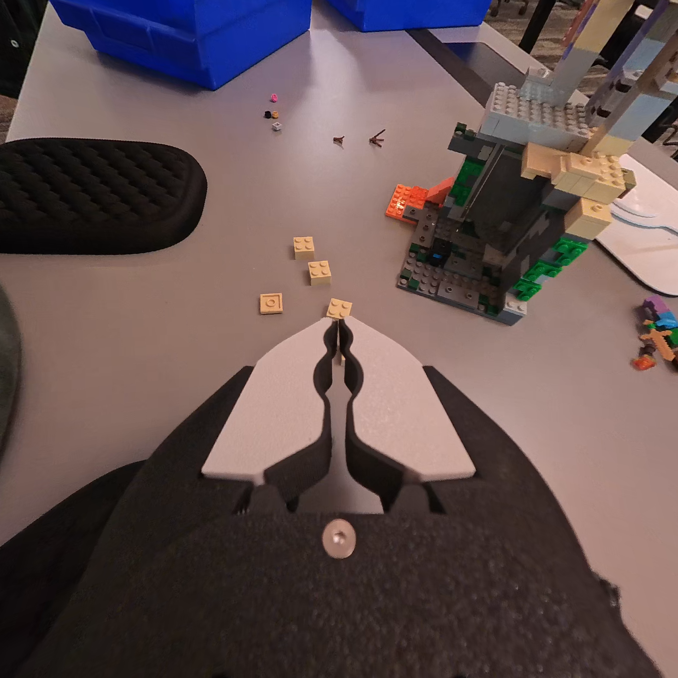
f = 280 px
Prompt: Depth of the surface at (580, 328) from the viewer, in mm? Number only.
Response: 231

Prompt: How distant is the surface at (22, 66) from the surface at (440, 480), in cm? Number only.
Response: 148.3

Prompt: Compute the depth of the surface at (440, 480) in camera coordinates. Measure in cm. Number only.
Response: 6.3

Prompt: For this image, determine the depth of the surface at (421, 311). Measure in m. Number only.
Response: 0.225

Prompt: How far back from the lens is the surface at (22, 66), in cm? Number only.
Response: 83.6

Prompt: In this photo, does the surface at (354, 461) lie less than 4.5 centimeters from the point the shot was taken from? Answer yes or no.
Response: no

